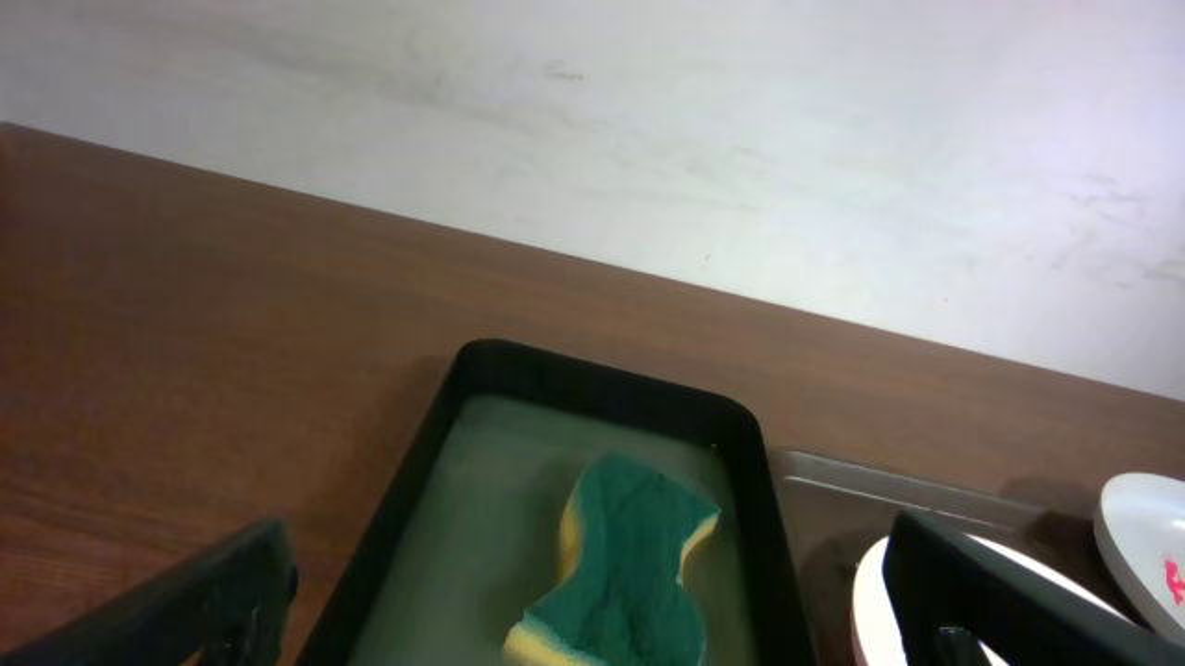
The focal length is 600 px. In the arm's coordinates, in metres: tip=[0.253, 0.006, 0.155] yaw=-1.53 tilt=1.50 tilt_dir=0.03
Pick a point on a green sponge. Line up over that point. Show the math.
Green sponge: at (615, 618)
Spot straight below the gripper: below the picture
Error right in the picture ~ 0.044 m
Error up in the picture ~ 0.086 m
Picture right, in the arm's axes = (cos(yaw), sin(yaw)) = (cos(-1.53), sin(-1.53)) = (0.041, -0.999)
Picture up, in the arm's axes = (-sin(yaw), cos(yaw)) = (0.999, 0.041)
Move = error right * picture right + error up * picture up = 0.044 * (0.041, -0.999) + 0.086 * (0.999, 0.041) = (0.088, -0.040) m
Target = tip + move = (0.253, 0.006) + (0.088, -0.040) = (0.341, -0.034) m
Distance to move = sqrt(0.088**2 + (-0.040)**2) = 0.097 m
Lined up already (within 0.02 m)? 0.097 >= 0.02, so no
